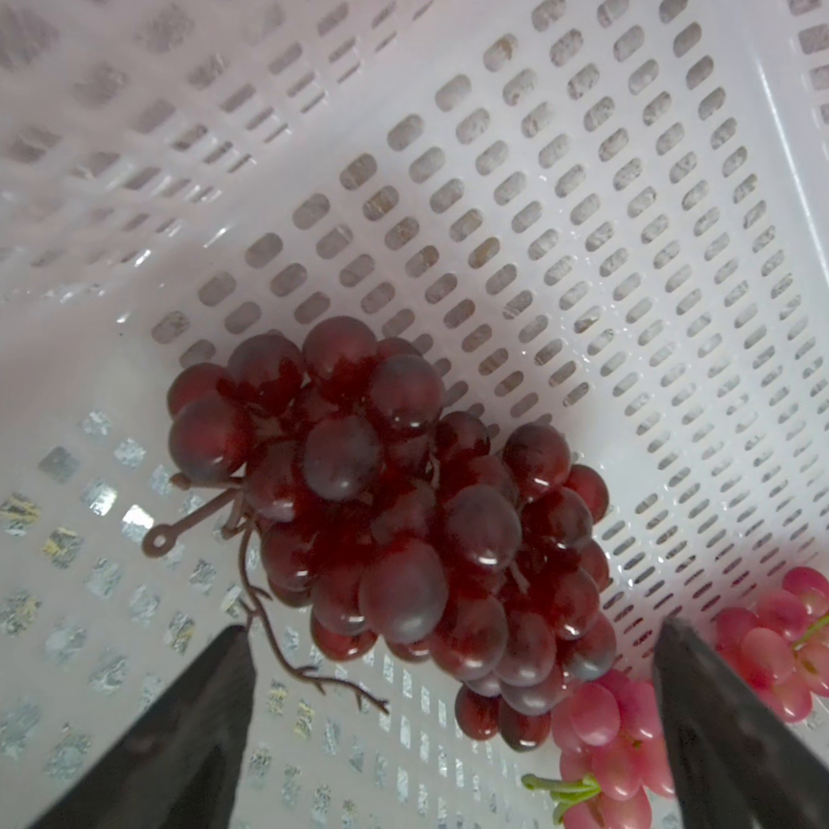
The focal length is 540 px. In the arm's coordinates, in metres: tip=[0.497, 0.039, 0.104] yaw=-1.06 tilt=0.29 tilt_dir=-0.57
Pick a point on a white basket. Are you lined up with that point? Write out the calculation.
White basket: at (767, 167)
Spot straight below the gripper: (443, 601)
Gap right in the picture ≈ 0.123 m
Gap up in the picture ≈ 0.073 m
Picture right, in the arm's axes = (cos(yaw), sin(yaw)) = (cos(-1.06), sin(-1.06)) = (0.489, -0.872)
Picture up, in the arm's axes = (-sin(yaw), cos(yaw)) = (0.872, 0.489)
Move = gap right × picture right + gap up × picture up = 0.123 × (0.489, -0.872) + 0.073 × (0.872, 0.489) = (0.124, -0.072) m
New position = tip + move = (0.497, 0.039) + (0.124, -0.072) = (0.621, -0.033) m
Distance to move = √(0.124² + (-0.072)²) = 0.143 m
Lined up (within 0.02 m)? 0.143 ≥ 0.02, so no
